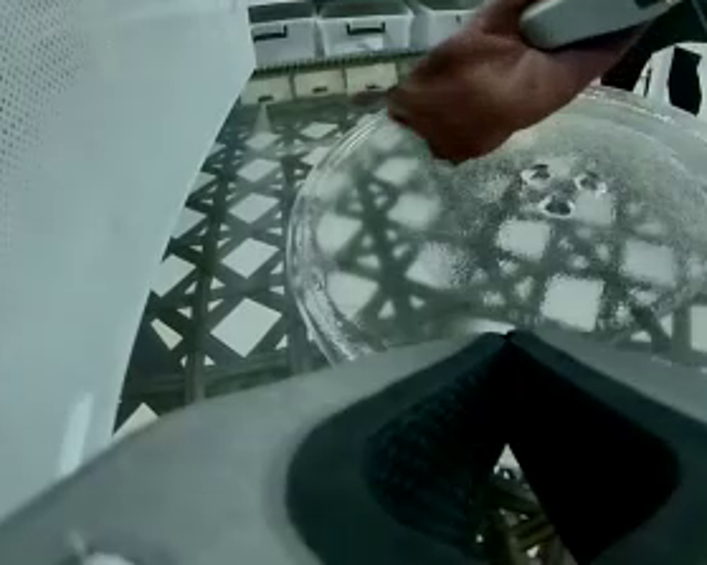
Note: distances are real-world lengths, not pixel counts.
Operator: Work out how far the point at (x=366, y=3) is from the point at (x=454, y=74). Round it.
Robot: Roughly 69 inches
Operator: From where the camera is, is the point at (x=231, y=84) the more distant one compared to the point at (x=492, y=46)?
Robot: Yes
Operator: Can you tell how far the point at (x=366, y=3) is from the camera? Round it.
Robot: Roughly 58 inches
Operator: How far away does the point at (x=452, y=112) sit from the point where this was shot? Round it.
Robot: Roughly 7 inches
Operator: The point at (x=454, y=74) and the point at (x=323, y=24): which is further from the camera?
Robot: The point at (x=323, y=24)
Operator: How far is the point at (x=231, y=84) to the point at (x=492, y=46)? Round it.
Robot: Roughly 7 inches
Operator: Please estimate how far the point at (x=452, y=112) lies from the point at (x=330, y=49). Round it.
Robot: Roughly 65 inches
